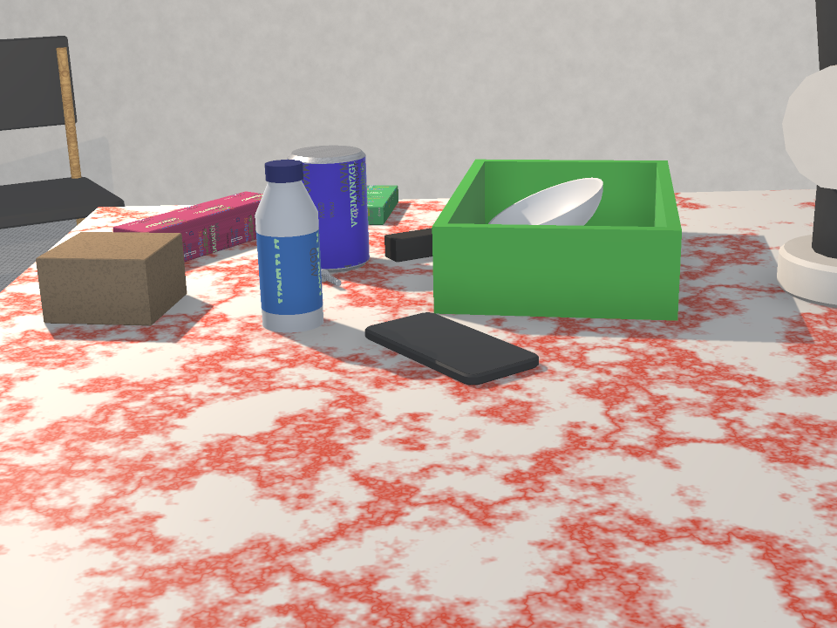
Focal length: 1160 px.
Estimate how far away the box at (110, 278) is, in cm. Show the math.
Actual size ≈ 12.6 cm
Edges: (38, 278), (185, 278)
Size in pixels = 185 - 38 = 147 px
Distance = focal length · actual size / size in pixels = 1160 · 12.6 / 147 = 99.4 cm
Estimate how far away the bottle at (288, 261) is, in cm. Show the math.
Actual size ≈ 13.8 cm
Edges: (283, 159), (293, 332)
Size in pixels = √((293 - 283)² + (332 - 159)²) = 173 px
Distance = focal length · actual size / size in pixels = 1160 · 13.8 / 173 = 92.5 cm
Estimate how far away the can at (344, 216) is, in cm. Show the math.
Actual size ≈ 12.0 cm
Edges: (322, 146), (360, 266)
Size in pixels = √((360 - 322)² + (266 - 146)²) = 126 px
Distance = focal length · actual size / size in pixels = 1160 · 12.0 / 126 = 110.5 cm
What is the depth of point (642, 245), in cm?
92.3
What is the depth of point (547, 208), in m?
1.170
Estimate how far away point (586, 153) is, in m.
4.191
